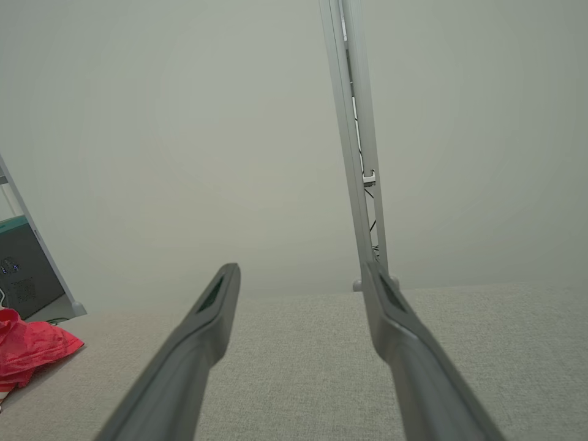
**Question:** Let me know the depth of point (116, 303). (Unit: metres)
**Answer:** Looks like 0.96m.

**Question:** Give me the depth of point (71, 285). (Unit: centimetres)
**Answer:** 98cm or so.

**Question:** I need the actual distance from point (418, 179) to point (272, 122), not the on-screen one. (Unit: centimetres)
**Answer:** About 33cm.

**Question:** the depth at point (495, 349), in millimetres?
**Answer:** Close to 295mm.

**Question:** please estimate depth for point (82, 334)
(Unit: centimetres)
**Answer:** Approximately 52cm.

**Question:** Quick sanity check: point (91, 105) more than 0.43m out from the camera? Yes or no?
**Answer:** Yes.

